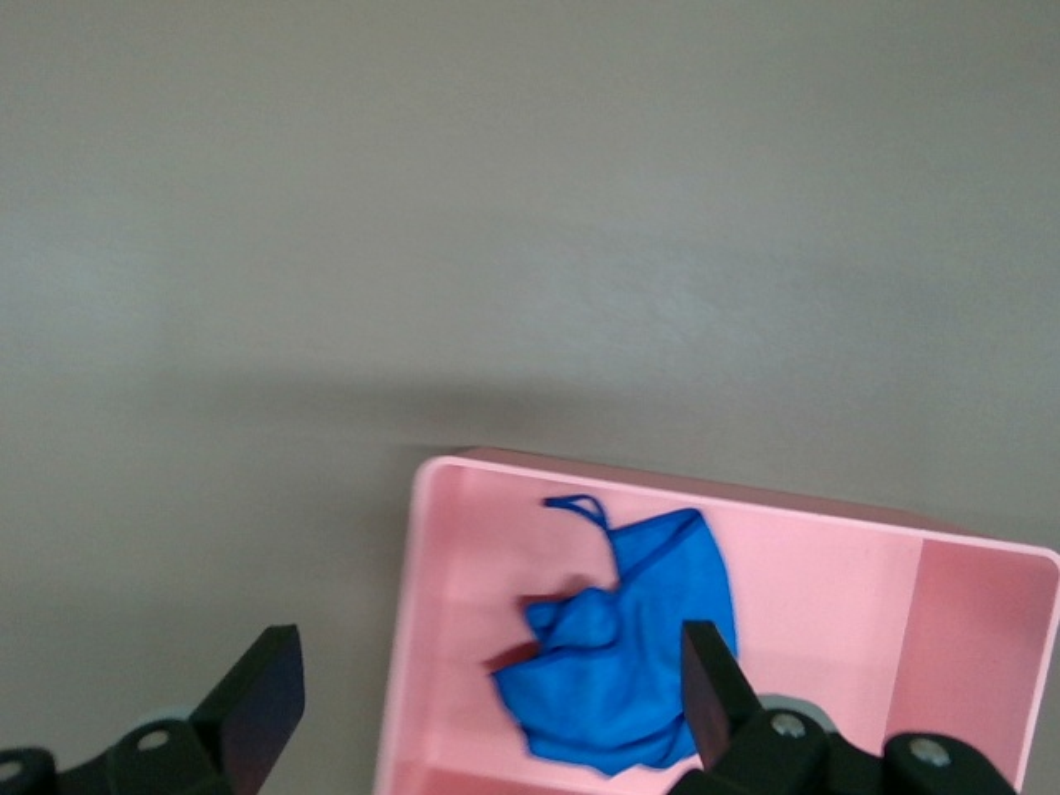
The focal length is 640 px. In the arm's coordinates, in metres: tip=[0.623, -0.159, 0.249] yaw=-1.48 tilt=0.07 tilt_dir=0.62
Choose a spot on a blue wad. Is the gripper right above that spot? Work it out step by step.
Blue wad: pixel (636, 656)
Where the gripper would land: (527, 469)
Error right in the picture ≈ 0.066 m
Error up in the picture ≈ -0.109 m
Picture right, in the arm's axes = (cos(yaw), sin(yaw)) = (cos(-1.48), sin(-1.48)) = (0.091, -0.996)
Picture up, in the arm's axes = (-sin(yaw), cos(yaw)) = (0.996, 0.091)
Move = error right × picture right + error up × picture up = 0.066 × (0.091, -0.996) + (-0.109) × (0.996, 0.091) = (-0.103, -0.076) m
Goal = tip + move = (0.623, -0.159) + (-0.103, -0.076) = (0.520, -0.235) m
Distance to move = √((-0.103)² + (-0.076)²) = 0.128 m
Lined up (within 0.02 m)? 0.128 ≥ 0.02, so no
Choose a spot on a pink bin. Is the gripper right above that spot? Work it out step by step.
Pink bin: pixel (827, 578)
Where the gripper would land: (527, 469)
Error right in the picture ≈ 0.195 m
Error up in the picture ≈ -0.075 m
Picture right, in the arm's axes = (cos(yaw), sin(yaw)) = (cos(-1.48), sin(-1.48)) = (0.091, -0.996)
Picture up, in the arm's axes = (-sin(yaw), cos(yaw)) = (0.996, 0.091)
Move = error right × picture right + error up × picture up = 0.195 × (0.091, -0.996) + (-0.075) × (0.996, 0.091) = (-0.057, -0.201) m
Goal = tip + move = (0.623, -0.159) + (-0.057, -0.201) = (0.566, -0.360) m
Distance to move = √((-0.057)² + (-0.201)²) = 0.209 m
Lined up (within 0.02 m)? 0.209 ≥ 0.02, so no
